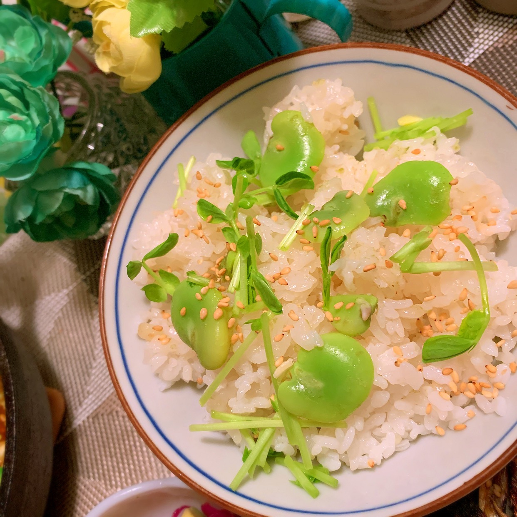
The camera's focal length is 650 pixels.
[request] Taking depth into account, what's the distance between the green fava bean at (328, 380) and the artificial yellow flower at (125, 50)? A rough figure will do.
[reply] 4 in.
[request] How far away does the pea shoot stem at (283, 413) sit from the point where this was shot? A rough figure will do.
[reply] 7 in.
[request] the artificial yellow flower at (125, 50) further than 3 in from cam
Answer yes or no.
[reply] Yes.
